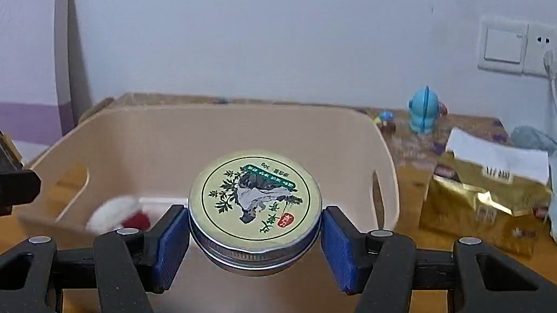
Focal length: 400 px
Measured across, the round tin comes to 4.4 centimeters.
